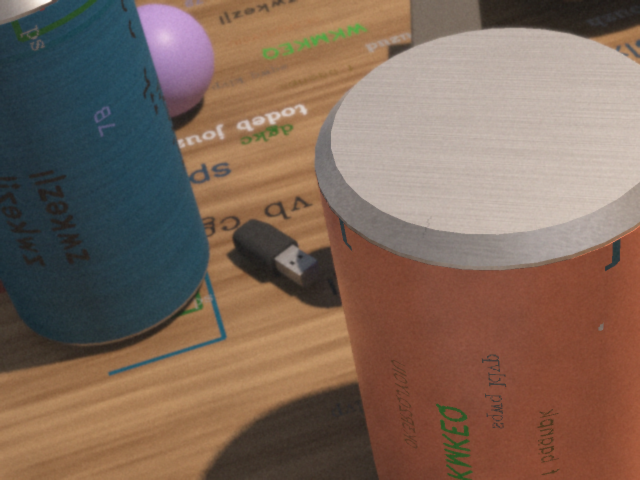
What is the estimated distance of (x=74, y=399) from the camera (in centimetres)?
33.0

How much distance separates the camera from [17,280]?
32.7cm

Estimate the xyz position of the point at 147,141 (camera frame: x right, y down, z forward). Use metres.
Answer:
(-0.048, -0.028, 0.310)

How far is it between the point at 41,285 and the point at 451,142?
0.156 metres

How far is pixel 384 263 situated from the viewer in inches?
8.15

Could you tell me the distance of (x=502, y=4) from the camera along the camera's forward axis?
1.480 ft

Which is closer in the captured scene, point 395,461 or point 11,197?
point 395,461

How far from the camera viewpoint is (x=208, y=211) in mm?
384

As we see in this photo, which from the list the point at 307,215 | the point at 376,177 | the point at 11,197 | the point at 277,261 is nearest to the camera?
the point at 376,177

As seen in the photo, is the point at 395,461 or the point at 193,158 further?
the point at 193,158

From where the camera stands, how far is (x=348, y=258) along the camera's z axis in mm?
219

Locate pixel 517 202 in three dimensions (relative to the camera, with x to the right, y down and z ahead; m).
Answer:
(0.036, -0.007, 0.200)

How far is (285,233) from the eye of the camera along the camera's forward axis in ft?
1.213

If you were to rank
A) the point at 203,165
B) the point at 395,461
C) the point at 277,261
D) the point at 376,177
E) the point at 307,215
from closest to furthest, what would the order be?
the point at 376,177, the point at 395,461, the point at 277,261, the point at 307,215, the point at 203,165

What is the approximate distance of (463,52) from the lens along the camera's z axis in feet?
0.780

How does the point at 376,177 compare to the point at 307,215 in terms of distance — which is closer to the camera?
the point at 376,177

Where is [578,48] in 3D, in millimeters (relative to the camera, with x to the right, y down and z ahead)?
(54, -40, 232)

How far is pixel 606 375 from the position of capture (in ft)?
0.725

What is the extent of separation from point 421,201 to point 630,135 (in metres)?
0.042

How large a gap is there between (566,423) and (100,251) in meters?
0.148

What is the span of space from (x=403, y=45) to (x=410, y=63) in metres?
0.207

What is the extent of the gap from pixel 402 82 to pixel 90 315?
142 mm

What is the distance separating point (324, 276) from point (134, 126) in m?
0.084
